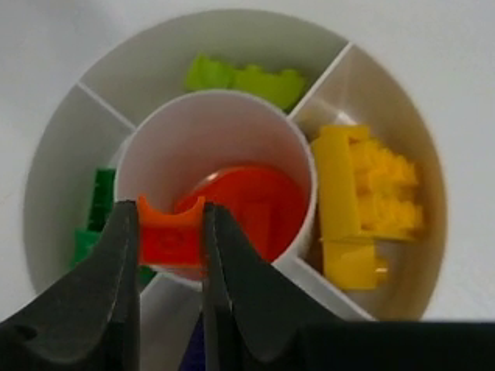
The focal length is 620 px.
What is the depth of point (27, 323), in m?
0.079
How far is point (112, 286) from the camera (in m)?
0.094
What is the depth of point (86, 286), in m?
0.094
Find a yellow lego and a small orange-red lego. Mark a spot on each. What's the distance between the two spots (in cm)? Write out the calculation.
Yellow lego: pixel (369, 184), depth ≈ 18.7 cm
Small orange-red lego: pixel (168, 237), depth ≈ 14.4 cm
Offset in the image plane ≈ 6.1 cm
Depth offset = 18.7 − 14.4 = 4.3 cm
Distance = √(offset in the image plane² + depth offset²) = √(6.1² + 4.3²) = 7.5 cm
